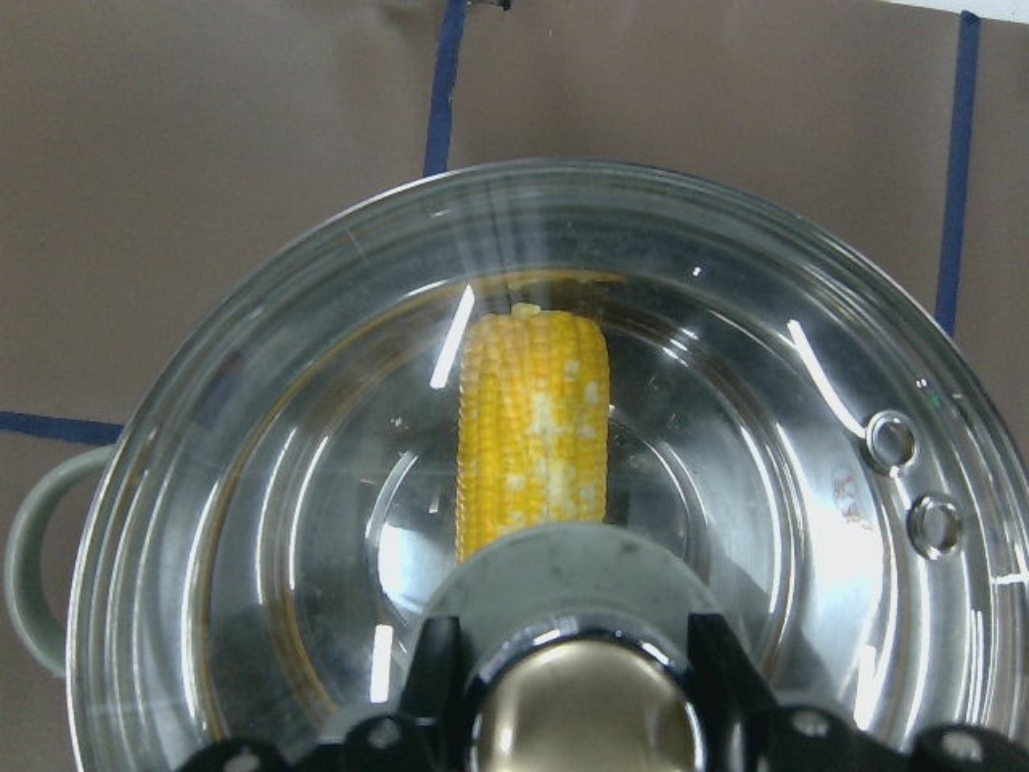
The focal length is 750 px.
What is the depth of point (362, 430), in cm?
26.3
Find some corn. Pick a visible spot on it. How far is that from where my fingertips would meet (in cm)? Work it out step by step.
Where the fingertips would meet: pixel (572, 655), depth ≈ 16.0 cm
Corn: pixel (534, 365), depth ≈ 23.6 cm
Ahead = object depth - fingertip depth = 23.6 - 16.0 = 7.6 cm
Right of the fingertips ≈ -0.7 cm
Down from the fingertips ≈ -6.4 cm
Straight-line distance = √(ahead² + right² + down²) = √(7.6² + (-0.7)² + (-6.4)²) = 10.0 cm
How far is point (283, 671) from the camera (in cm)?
24.2
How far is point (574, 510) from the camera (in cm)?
23.8
